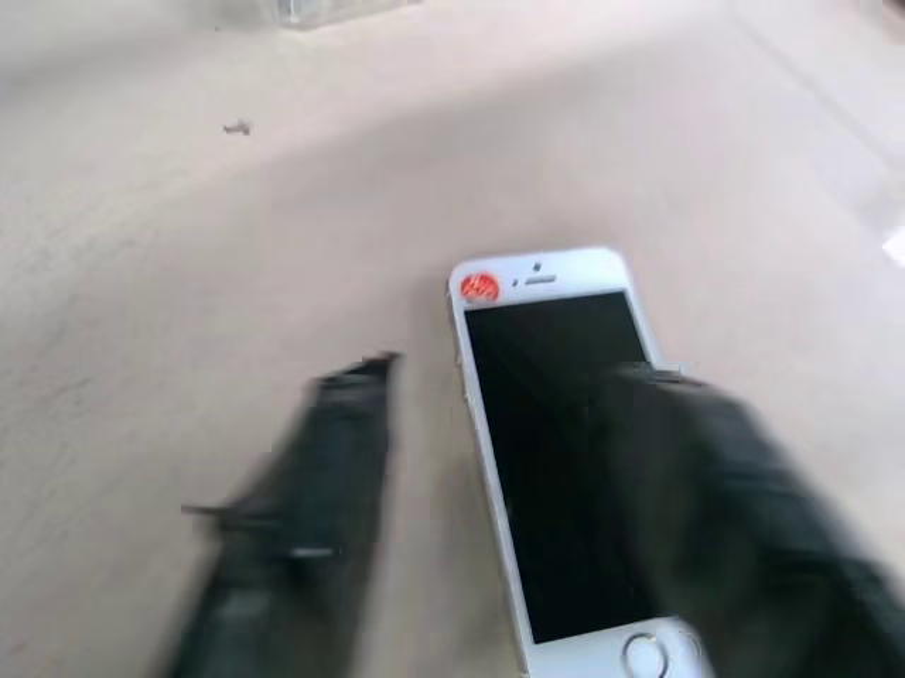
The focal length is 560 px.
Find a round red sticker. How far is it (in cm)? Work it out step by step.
Position in the image: (478, 288)
Edge pixels: (461, 286), (498, 286)
Size in pixels = 498 - 461 = 37 px
Physical size ≈ 1.1 cm
Depth = focal length * physical size / size in pixels = 560 * 1.1 / 37 = 16.6 cm
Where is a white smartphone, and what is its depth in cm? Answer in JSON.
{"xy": [542, 317], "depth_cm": 16.6}
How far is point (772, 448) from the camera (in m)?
0.070
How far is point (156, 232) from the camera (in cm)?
17.7
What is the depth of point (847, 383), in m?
0.178
